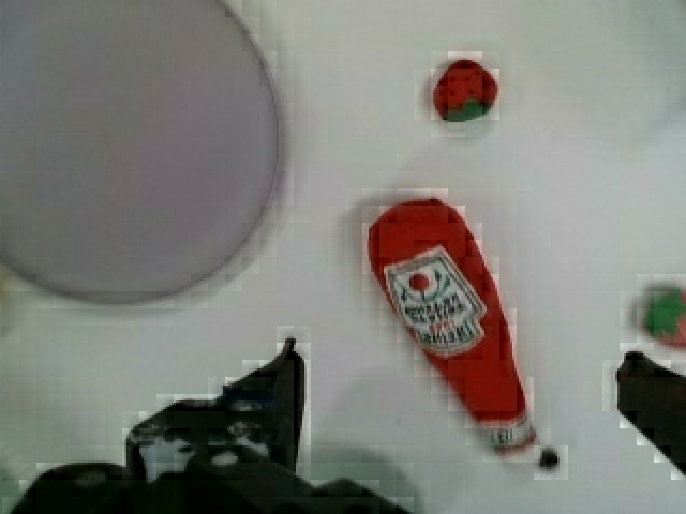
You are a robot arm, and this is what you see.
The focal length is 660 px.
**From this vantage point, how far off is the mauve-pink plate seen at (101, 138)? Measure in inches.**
Around 17.1in

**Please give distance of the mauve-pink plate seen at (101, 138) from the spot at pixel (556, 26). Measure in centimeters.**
Around 32.3cm

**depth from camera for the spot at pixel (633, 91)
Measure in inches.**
Around 18.8in

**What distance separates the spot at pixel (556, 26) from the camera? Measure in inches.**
Around 18.5in

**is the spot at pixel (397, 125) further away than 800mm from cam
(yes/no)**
No

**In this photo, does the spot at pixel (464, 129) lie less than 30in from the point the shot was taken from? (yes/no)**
Yes

